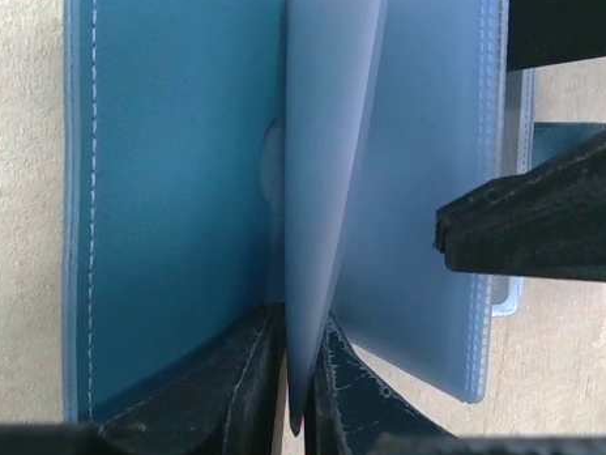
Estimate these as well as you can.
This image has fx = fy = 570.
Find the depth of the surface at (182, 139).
around 11.3 cm

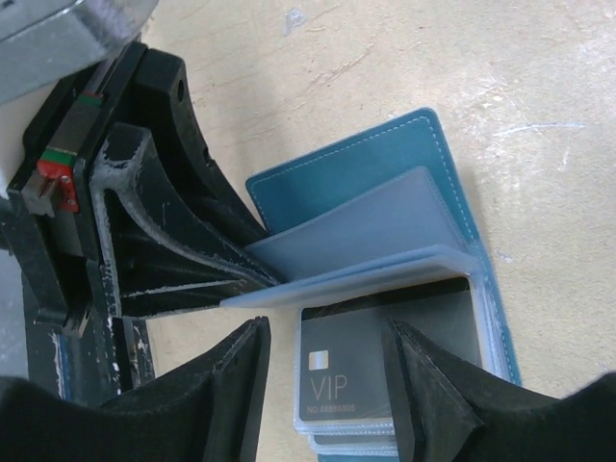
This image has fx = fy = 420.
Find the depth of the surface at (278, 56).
around 26.5 cm

